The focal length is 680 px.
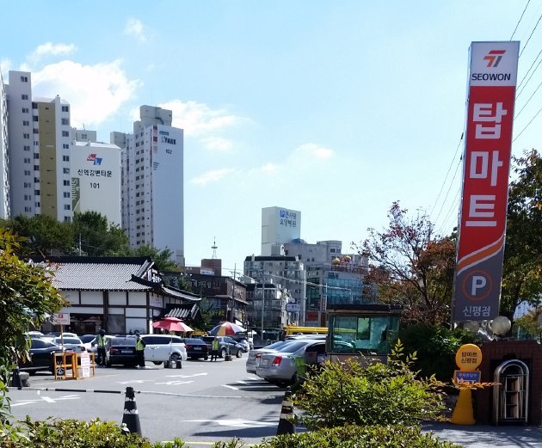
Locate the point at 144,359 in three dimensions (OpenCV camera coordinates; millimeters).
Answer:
(-5888, 6307, 31453)

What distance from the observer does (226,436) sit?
10812 millimetres

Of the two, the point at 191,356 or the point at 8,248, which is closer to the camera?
the point at 8,248

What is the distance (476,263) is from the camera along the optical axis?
709 inches

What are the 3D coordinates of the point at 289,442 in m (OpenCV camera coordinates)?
(0.12, 1.36, 4.23)

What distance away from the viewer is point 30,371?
25234 millimetres

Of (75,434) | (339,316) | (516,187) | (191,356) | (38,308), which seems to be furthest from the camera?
(191,356)

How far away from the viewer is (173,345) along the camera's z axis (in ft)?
109

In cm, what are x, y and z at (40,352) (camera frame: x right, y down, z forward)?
(-845, 471, 2489)

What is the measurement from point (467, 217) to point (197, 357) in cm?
2658

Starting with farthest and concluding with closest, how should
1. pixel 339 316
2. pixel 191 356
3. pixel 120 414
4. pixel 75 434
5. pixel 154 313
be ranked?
pixel 154 313, pixel 191 356, pixel 339 316, pixel 120 414, pixel 75 434

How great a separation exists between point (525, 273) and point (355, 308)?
979 centimetres

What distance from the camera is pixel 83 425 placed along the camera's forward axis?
4.13m

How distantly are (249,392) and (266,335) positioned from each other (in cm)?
4566

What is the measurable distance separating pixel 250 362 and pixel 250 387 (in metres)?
2.15

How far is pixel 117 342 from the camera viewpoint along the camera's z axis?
102 ft

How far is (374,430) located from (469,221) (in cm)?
1429

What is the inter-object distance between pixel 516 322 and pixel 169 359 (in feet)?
83.8

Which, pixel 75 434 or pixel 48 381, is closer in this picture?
pixel 75 434

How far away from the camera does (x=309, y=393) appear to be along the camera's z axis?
5.75 m

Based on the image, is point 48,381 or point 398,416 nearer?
point 398,416

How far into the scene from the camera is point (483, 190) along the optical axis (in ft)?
58.0

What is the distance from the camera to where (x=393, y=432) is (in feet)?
14.7
